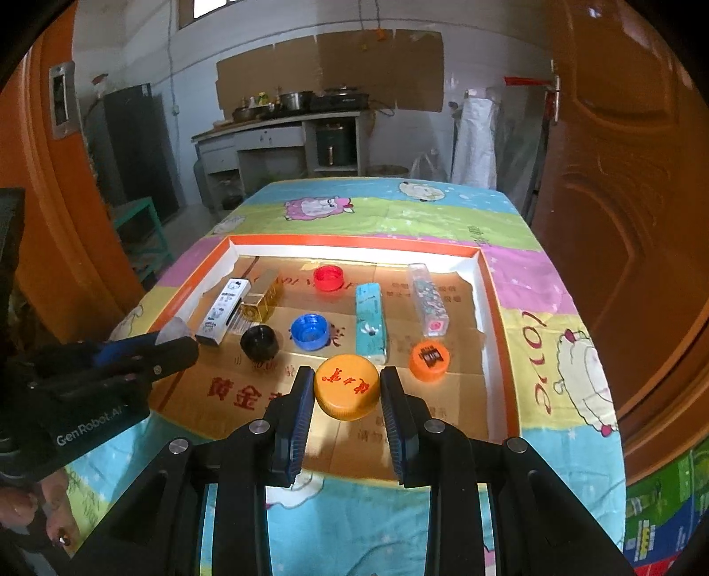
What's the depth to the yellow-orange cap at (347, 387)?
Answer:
11.2 cm from the camera.
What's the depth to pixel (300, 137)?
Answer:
140.1 cm from the camera.
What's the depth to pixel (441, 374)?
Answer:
18.4 cm from the camera.
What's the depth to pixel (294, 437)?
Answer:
7.1 cm from the camera.
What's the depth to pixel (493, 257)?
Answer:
30.6 cm from the camera.
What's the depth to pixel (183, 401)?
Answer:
18.5 cm from the camera.
